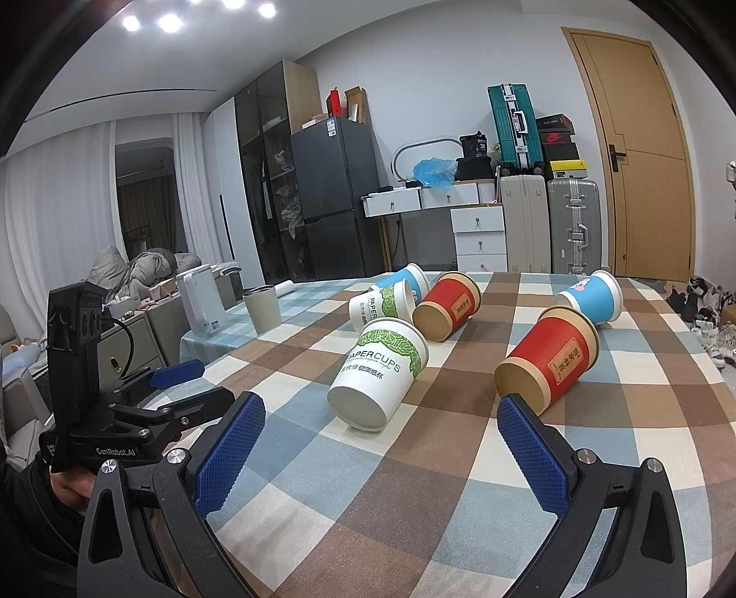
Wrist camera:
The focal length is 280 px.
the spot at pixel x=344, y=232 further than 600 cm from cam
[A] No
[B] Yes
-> A
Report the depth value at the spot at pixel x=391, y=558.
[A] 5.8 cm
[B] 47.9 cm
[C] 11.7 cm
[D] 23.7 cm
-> C
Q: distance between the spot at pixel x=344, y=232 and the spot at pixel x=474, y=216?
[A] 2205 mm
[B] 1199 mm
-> B
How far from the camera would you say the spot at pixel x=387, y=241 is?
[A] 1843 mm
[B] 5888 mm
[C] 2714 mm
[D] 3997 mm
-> C
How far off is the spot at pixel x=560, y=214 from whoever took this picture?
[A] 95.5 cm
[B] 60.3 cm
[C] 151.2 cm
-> C
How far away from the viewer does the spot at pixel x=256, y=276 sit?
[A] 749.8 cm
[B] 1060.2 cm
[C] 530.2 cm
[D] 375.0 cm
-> D
